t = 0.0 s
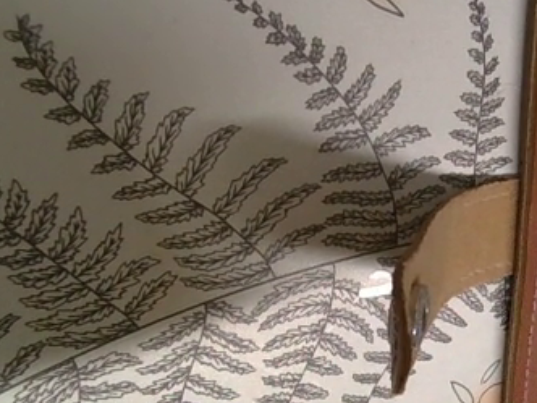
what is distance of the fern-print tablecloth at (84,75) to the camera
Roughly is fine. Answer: 10 centimetres
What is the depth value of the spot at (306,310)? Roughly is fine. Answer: 12 centimetres
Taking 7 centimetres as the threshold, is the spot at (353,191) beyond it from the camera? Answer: yes
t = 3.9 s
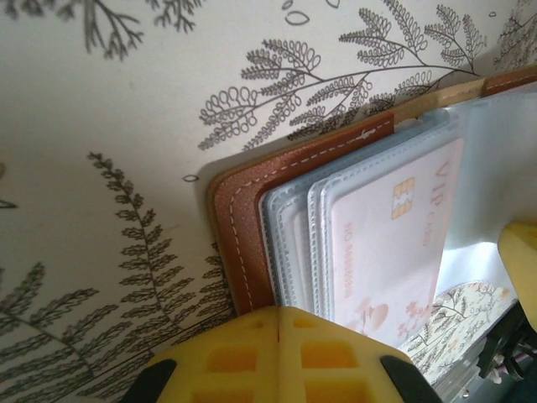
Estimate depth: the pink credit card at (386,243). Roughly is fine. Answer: 10 centimetres
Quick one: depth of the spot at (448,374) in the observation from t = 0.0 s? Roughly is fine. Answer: 14 centimetres
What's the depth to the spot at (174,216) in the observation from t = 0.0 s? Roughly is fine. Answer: 11 centimetres
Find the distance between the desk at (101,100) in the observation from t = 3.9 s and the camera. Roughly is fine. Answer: 5 centimetres
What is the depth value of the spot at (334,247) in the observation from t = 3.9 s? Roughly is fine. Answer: 9 centimetres
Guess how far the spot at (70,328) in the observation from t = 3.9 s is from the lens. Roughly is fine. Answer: 6 centimetres
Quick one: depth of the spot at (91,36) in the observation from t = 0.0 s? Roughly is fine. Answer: 10 centimetres
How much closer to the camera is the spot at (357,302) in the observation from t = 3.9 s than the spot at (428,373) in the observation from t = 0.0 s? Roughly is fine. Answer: 3 centimetres
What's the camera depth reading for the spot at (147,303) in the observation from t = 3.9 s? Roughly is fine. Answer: 7 centimetres
